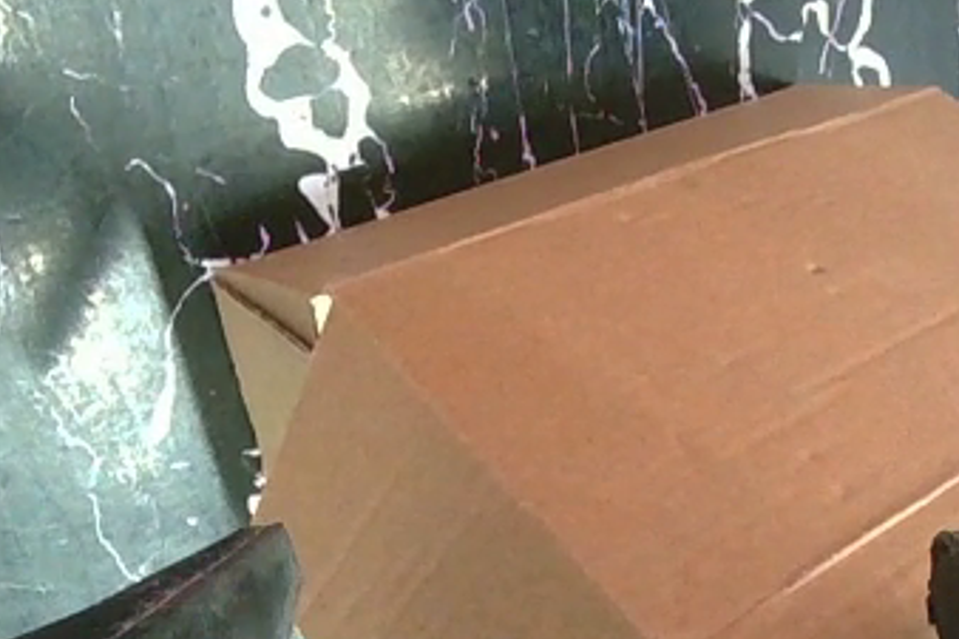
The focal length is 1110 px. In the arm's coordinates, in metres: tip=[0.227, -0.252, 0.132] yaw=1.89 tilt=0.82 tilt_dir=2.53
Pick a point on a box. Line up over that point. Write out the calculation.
Box: pixel (642, 404)
Going straight down, the gripper lands at: (501, 482)
Error right in the picture ~ 0.028 m
Error up in the picture ~ 0.004 m
Picture right, in the arm's axes = (cos(yaw), sin(yaw)) = (cos(1.89), sin(1.89)) = (-0.314, 0.949)
Picture up, in the arm's axes = (-sin(yaw), cos(yaw)) = (-0.949, -0.314)
Move = error right * picture right + error up * picture up = 0.028 * (-0.314, 0.949) + 0.004 * (-0.949, -0.314) = (-0.013, 0.025) m
Goal = tip + move = (0.227, -0.252) + (-0.013, 0.025) = (0.214, -0.227) m
Distance to move = sqrt((-0.013)**2 + 0.025**2) = 0.028 m
Lined up to begin with (within 0.02 m)? 0.028 >= 0.02, so no
